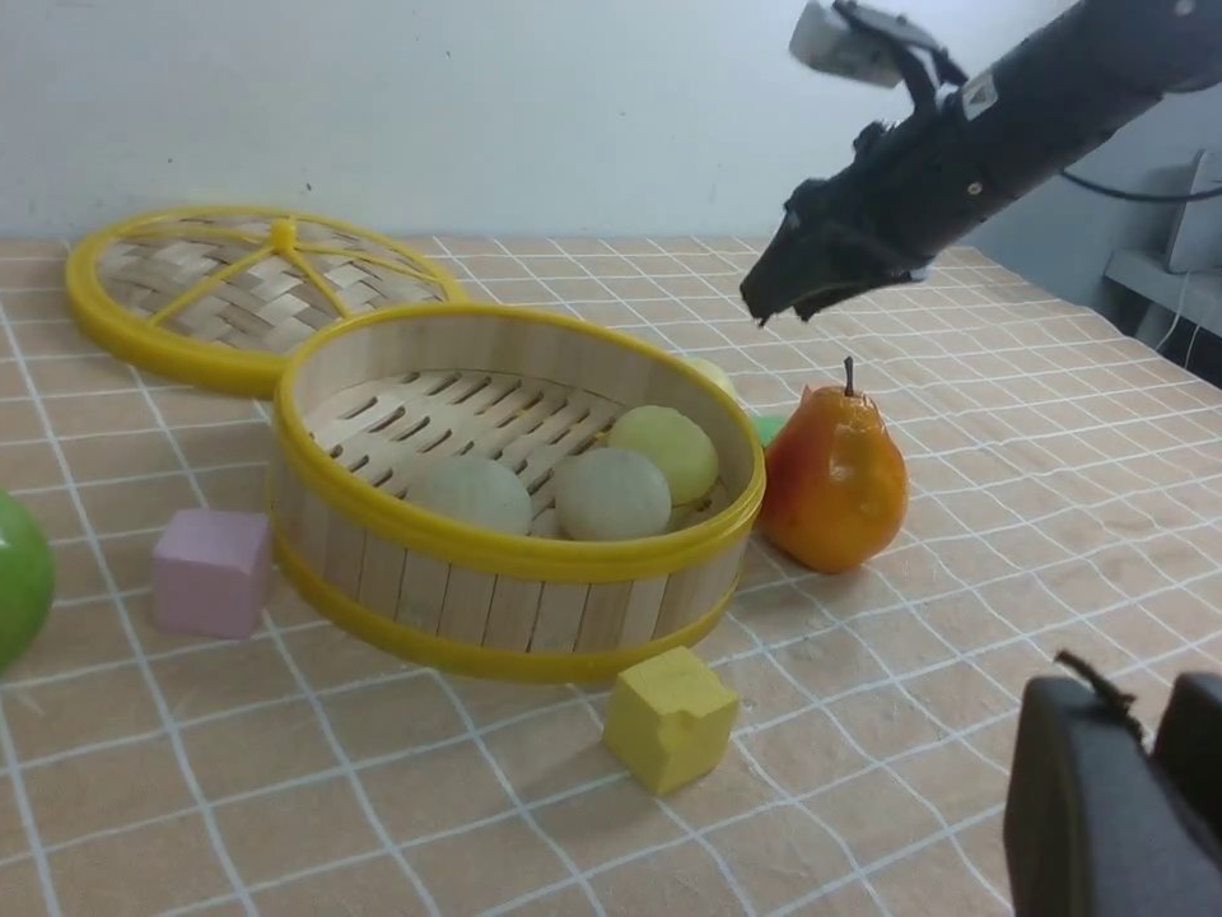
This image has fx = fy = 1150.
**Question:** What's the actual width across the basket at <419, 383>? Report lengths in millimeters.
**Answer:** 197 millimeters

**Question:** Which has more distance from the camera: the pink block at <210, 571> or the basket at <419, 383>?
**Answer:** the basket

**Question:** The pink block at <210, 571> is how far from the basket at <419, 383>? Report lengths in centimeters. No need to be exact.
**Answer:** 19 centimeters

